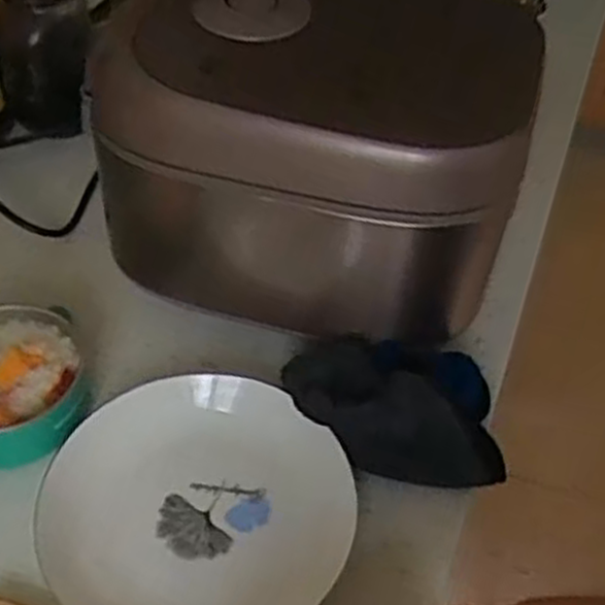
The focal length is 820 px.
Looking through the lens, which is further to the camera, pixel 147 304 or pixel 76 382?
pixel 147 304

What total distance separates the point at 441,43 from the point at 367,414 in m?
0.33

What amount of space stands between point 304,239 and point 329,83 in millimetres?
189

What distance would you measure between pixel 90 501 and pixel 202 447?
8.1cm

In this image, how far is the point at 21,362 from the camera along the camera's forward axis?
582mm

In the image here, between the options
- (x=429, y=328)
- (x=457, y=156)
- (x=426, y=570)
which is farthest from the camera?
(x=429, y=328)

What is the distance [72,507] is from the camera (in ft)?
1.75

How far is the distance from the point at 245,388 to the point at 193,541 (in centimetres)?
11.1

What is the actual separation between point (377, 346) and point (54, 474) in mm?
236

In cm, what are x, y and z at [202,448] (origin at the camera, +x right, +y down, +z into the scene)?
(-6.9, 10.1, 56.4)

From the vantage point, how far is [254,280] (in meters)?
0.66

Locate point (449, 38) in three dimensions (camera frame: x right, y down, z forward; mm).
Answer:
(123, -221, 677)

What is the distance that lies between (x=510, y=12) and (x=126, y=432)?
17.04 inches

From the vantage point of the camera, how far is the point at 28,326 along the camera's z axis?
23.76 inches

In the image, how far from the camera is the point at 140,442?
1.835 ft

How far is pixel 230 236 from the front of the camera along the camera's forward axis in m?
0.64

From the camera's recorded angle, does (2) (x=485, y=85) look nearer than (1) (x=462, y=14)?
No

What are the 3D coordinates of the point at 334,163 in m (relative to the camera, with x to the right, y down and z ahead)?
(0.020, -0.087, 0.505)

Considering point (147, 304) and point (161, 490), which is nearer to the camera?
point (161, 490)

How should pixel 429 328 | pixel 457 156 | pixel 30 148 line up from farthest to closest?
pixel 30 148
pixel 429 328
pixel 457 156

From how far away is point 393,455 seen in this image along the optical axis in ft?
1.82

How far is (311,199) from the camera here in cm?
52.2

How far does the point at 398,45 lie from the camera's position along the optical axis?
690 mm
